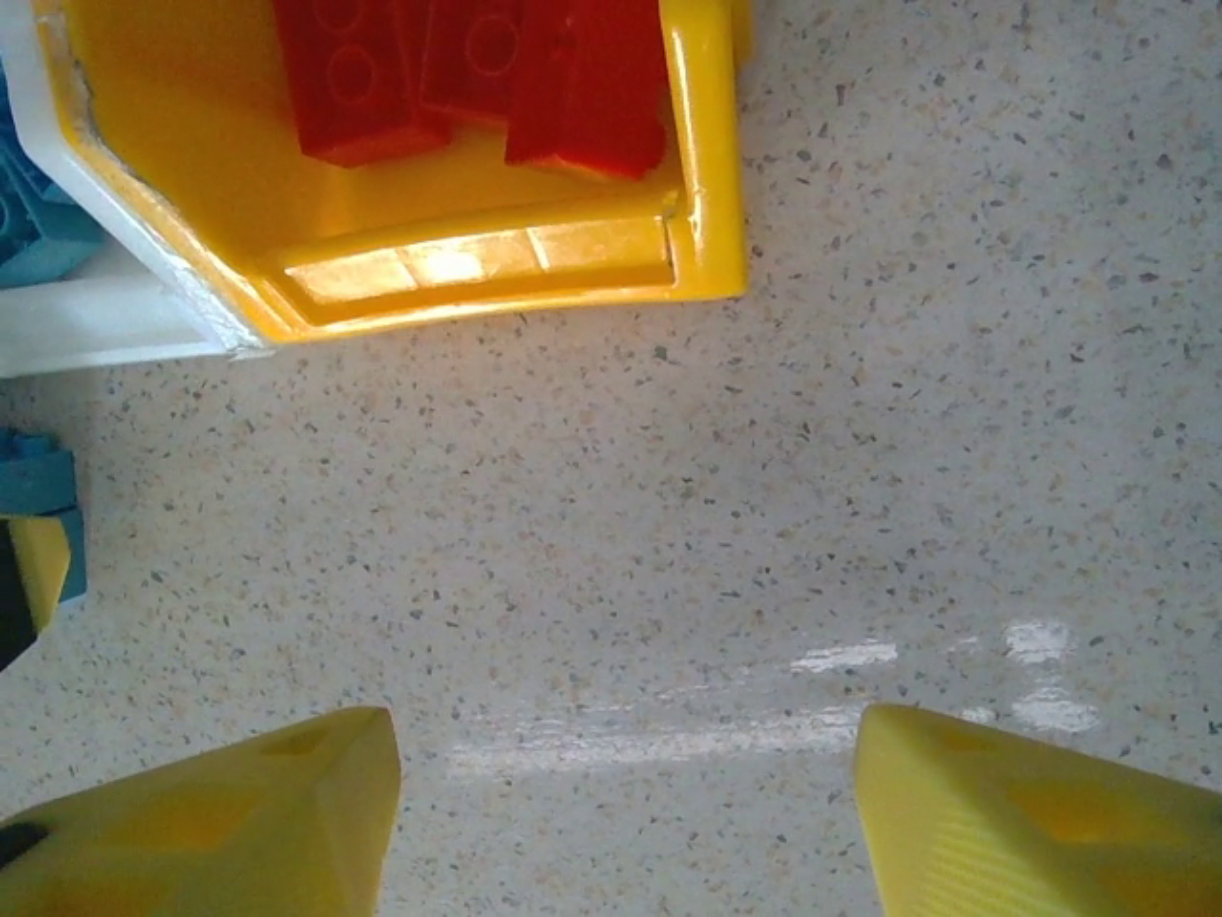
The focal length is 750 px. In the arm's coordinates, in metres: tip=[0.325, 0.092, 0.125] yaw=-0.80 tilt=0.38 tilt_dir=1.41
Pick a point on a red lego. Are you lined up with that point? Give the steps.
Red lego: at (354, 52)
Spot straight below the gripper: (719, 527)
Offset right in the image: about -0.084 m
Offset up in the image: about 0.118 m
Image right, in the arm's axes = (cos(yaw), sin(yaw)) = (cos(-0.80), sin(-0.80)) = (0.697, -0.717)
Image up, in the arm's axes = (-sin(yaw), cos(yaw)) = (0.717, 0.697)
Move = offset right * image right + offset up * image up = -0.084 * (0.697, -0.717) + 0.118 * (0.717, 0.697) = (0.026, 0.142) m
New position = tip + move = (0.325, 0.092) + (0.026, 0.142) = (0.351, 0.234) m
Distance to move = sqrt(0.026^2 + 0.142^2) = 0.144 m
Lined up (within 0.02 m)? 0.144 >= 0.02, so no
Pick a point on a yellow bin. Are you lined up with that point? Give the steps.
Yellow bin: at (172, 90)
Spot straight below the gripper: (719, 527)
Offset right in the image: about -0.108 m
Offset up in the image: about 0.103 m
Image right, in the arm's axes = (cos(yaw), sin(yaw)) = (cos(-0.80), sin(-0.80)) = (0.697, -0.717)
Image up, in the arm's axes = (-sin(yaw), cos(yaw)) = (0.717, 0.697)
Move = offset right * image right + offset up * image up = -0.108 * (0.697, -0.717) + 0.103 * (0.717, 0.697) = (-0.001, 0.149) m
New position = tip + move = (0.325, 0.092) + (-0.001, 0.149) = (0.324, 0.241) m
Distance to move = sqrt((-0.001)^2 + 0.149^2) = 0.149 m
Lined up (within 0.02 m)? 0.149 >= 0.02, so no
